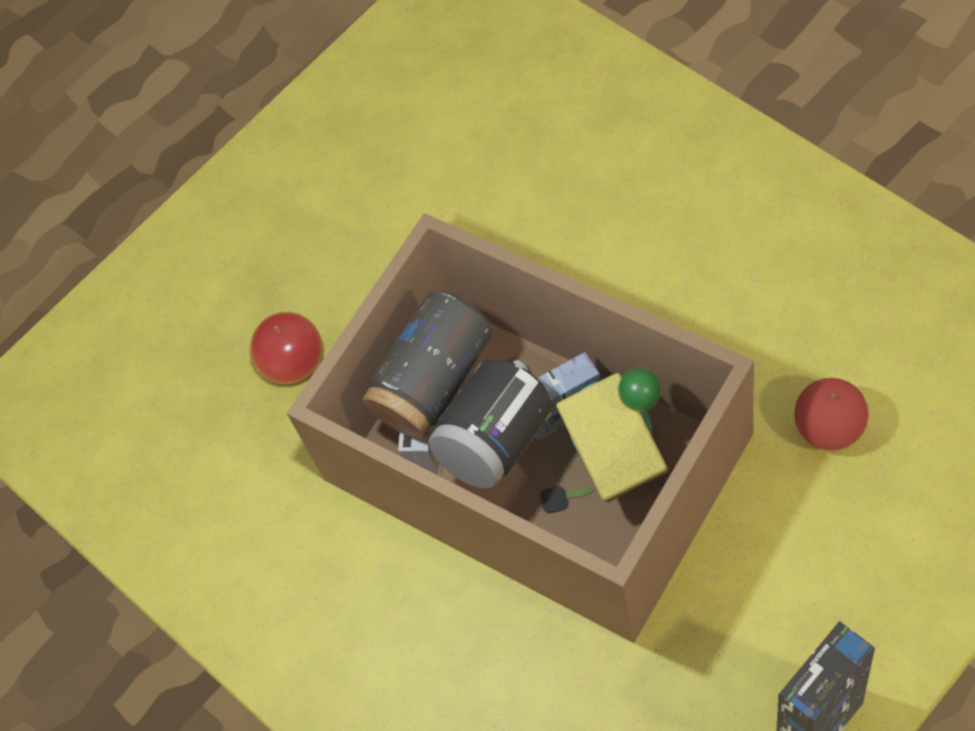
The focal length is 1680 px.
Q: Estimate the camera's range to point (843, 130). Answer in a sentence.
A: The camera is 2.81 metres from point (843, 130).
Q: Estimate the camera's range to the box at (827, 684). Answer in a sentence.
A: The camera is 1.45 metres from the box at (827, 684).
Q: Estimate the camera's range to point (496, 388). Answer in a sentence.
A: The camera is 1.65 metres from point (496, 388).
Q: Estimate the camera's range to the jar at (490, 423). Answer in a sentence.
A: The camera is 1.63 metres from the jar at (490, 423).
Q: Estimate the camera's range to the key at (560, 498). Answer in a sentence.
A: The camera is 1.75 metres from the key at (560, 498).
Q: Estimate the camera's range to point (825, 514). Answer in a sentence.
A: The camera is 1.71 metres from point (825, 514).
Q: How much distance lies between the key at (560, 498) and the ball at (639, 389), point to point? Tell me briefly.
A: roughly 0.18 metres
